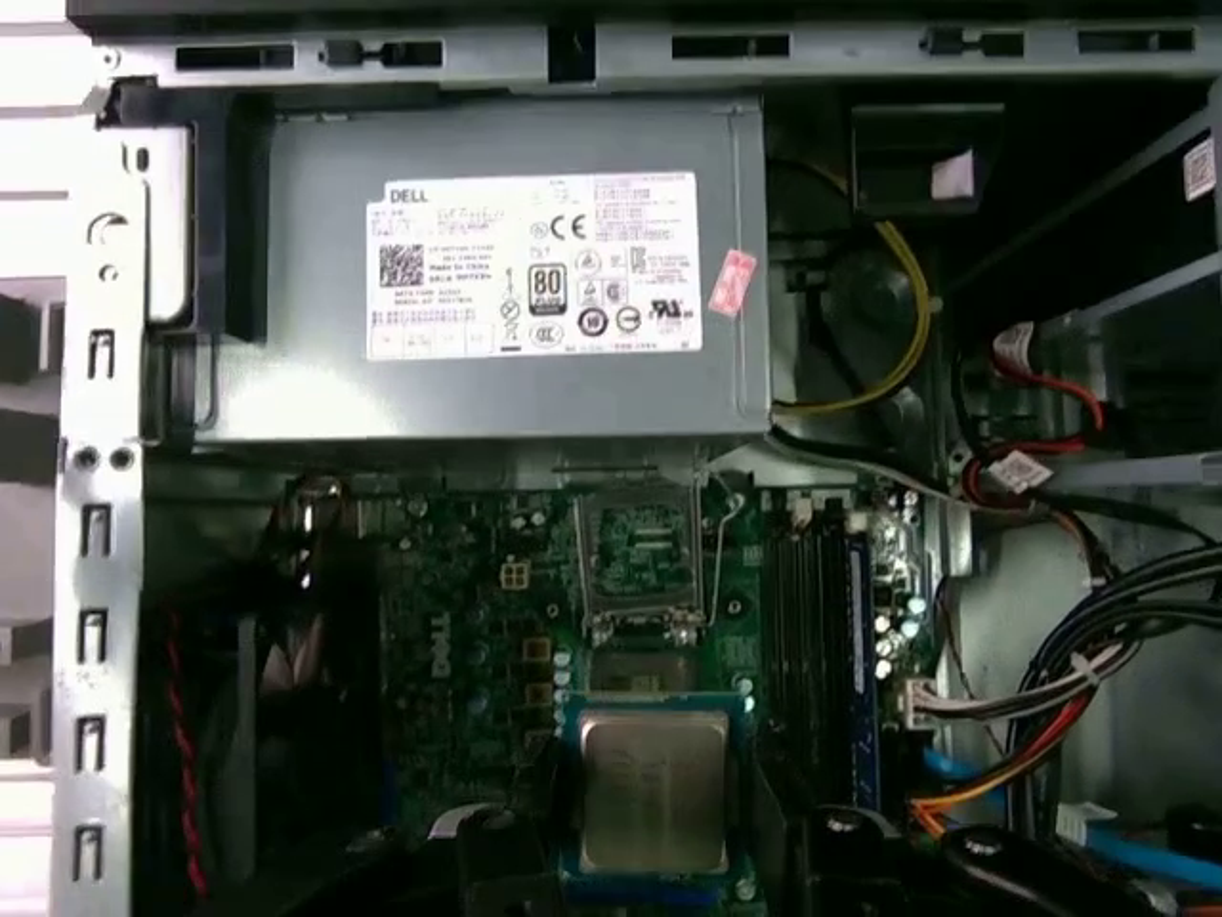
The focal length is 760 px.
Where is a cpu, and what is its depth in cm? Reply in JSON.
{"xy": [650, 788], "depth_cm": 15.0}
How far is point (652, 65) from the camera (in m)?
0.169
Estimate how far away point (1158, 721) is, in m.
0.328
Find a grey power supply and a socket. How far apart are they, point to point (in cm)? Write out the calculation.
Grey power supply: at (508, 266), depth ≈ 17.6 cm
Socket: at (642, 554), depth ≈ 31.3 cm
Offset across the image ≈ 9.1 cm
Depth offset = 31.3 - 17.6 = 13.7 cm
Total distance = √(offset across the image² + depth offset²) = √(9.1² + 13.7²) = 16.4 cm
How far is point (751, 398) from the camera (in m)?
0.174
